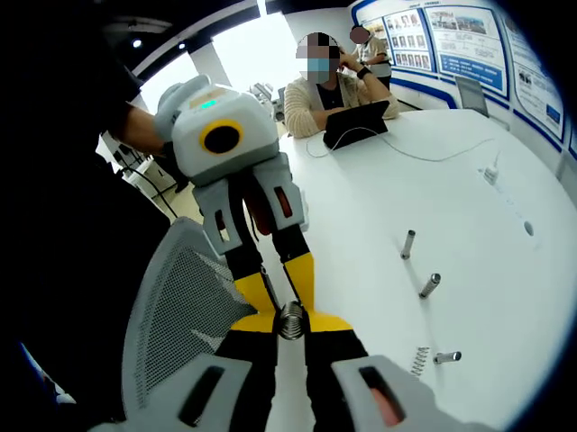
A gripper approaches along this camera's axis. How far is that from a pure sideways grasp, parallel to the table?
Around 42°
